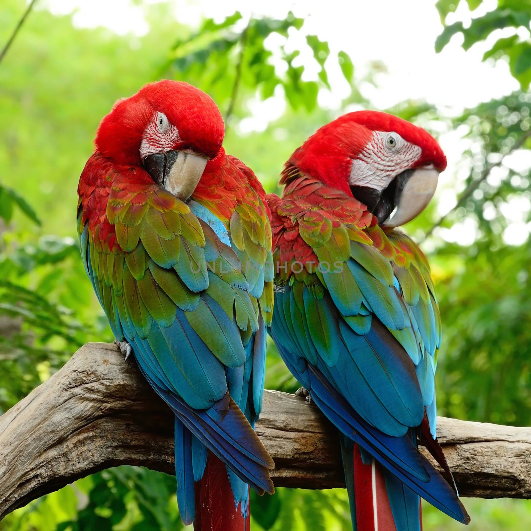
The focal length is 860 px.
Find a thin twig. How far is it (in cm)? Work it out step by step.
Pixel: (238, 71)
Edge pixels: (227, 123), (252, 14)
Size in pixels = √((252 − 227)² + (123 − 14)²) = 112 px
Real size ≈ 15.0 cm
Depth = focal length × real size ÷ size in pixels = 860 × 15.0 ÷ 112 = 115.2 cm
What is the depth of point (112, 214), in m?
0.810
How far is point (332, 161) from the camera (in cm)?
96.9
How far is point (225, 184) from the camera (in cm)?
86.2
